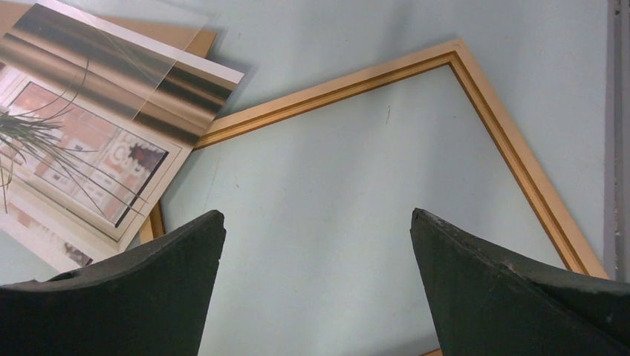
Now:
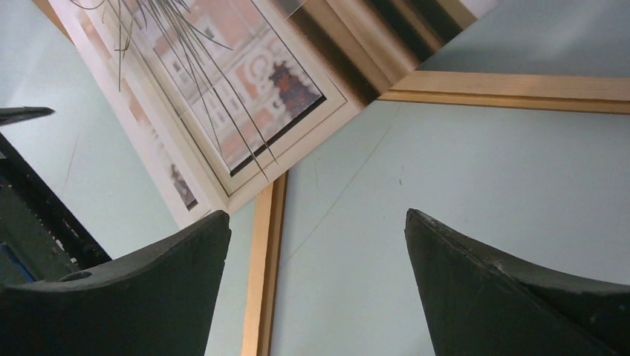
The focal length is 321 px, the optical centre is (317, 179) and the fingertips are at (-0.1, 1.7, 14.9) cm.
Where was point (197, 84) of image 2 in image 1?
[75, 181]
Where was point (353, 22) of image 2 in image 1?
[173, 108]
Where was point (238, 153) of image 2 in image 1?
[118, 211]
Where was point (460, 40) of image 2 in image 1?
[234, 97]
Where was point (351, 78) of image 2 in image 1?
[180, 135]
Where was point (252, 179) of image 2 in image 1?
[133, 221]
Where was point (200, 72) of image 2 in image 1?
[77, 172]
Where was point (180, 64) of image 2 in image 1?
[59, 174]
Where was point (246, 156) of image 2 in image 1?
[124, 209]
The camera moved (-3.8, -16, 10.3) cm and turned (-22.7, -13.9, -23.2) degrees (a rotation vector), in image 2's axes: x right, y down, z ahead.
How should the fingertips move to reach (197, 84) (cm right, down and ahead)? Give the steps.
Same point in image 1: (75, 181)
Lens distortion: small
Corrected for the turn = (75, 181) rotated by (22.7, 13.9, 23.2) degrees = (200, -24)
Shift in y = -24 - 84 = -108 px
Pixels from centre = -24 - 179 = -203 px
Depth = (focal length × move down - pixels from centre × move ahead) / shift = (321 × (-16) - (-203) × 10.3) / (-108) = (-5136 - (-2090.9)) / (-108) = -3045.1 / (-108) = 28.2 cm
Right of the camera ≈ -10.7 cm
Down from the camera ≈ -8.4 cm
From the fingertips = (right, down, depth) - fingertips = (-10.7, -8.4, 28.2) - (-0.1, 1.7, 14.9) = (-10.6, -10.1, 13.3) cm
Is that point where the fingertips would close? no
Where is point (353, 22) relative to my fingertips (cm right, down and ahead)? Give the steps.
Same point in image 1: (173, 108)
Lens distortion: small
Corrected for the turn = (173, 108) rotated by (22.7, 13.9, 23.2) degrees = (309, -80)
Shift in y = -80 - 22 = -102 px
Pixels from centre = -80 - 179 = -259 px
Depth = (focal length × move down - pixels from centre × move ahead) / shift = (321 × (-16) - (-259) × 10.3) / (-102) = (-5136 - (-2667.7)) / (-102) = -2468.3 / (-102) = 24.2 cm
Right of the camera ≈ 2.7 cm
Down from the camera ≈ -12.0 cm
From the fingertips = (right, down, depth) - fingertips = (2.7, -12.0, 24.2) - (-0.1, 1.7, 14.9) = (2.8, -13.7, 9.3) cm
Is that point where the fingertips would close? no
